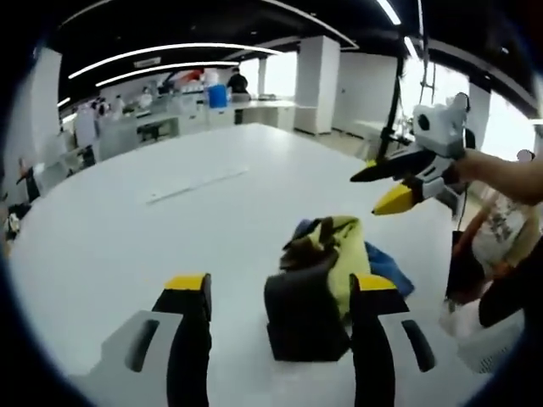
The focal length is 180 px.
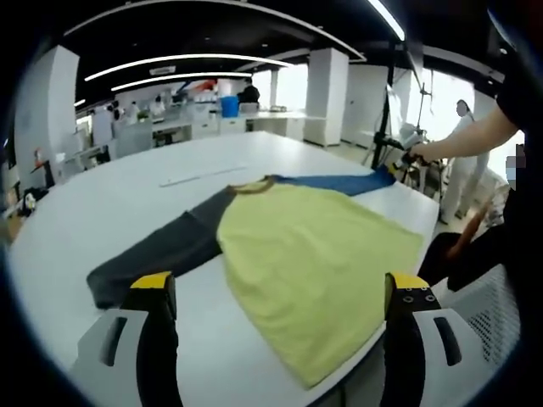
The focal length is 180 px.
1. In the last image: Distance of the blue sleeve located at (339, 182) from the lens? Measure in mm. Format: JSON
{"result_mm": 514}
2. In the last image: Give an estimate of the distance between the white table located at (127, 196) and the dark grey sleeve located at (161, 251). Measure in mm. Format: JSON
{"result_mm": 298}
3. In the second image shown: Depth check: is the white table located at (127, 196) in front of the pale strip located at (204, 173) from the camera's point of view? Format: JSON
{"result": true}
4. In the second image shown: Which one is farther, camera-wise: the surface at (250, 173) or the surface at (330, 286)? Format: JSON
{"result": "surface at (250, 173)"}
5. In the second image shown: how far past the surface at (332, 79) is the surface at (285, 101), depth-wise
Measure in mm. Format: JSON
{"result_mm": 1757}
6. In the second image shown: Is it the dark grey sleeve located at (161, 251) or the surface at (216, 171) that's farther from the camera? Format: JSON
{"result": "surface at (216, 171)"}
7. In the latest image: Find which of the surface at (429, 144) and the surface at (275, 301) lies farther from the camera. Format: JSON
{"result": "surface at (429, 144)"}
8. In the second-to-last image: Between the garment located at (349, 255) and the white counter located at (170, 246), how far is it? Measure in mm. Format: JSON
{"result_mm": 269}
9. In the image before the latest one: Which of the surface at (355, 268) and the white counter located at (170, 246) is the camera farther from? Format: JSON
{"result": "white counter located at (170, 246)"}
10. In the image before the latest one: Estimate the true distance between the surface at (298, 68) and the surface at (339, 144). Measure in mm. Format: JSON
{"result_mm": 2361}
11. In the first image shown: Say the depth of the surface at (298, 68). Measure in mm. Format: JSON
{"result_mm": 3826}
